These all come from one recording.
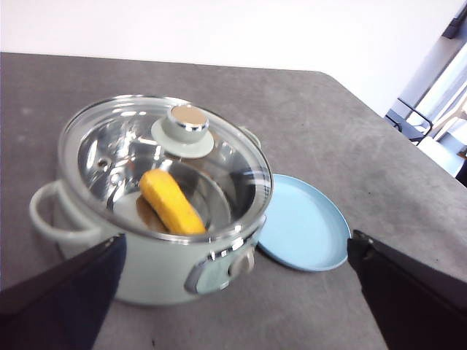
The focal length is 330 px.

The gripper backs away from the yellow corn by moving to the right.
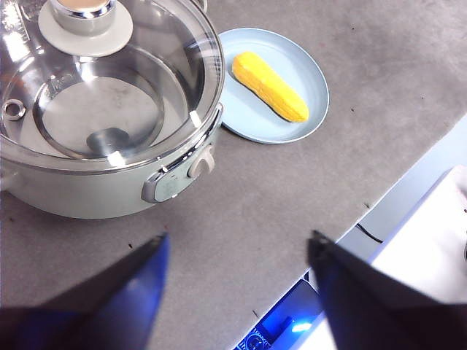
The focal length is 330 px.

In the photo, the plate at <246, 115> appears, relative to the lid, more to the right.
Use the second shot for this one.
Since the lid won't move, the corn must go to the left in the image to meet it.
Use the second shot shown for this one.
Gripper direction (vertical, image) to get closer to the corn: up.
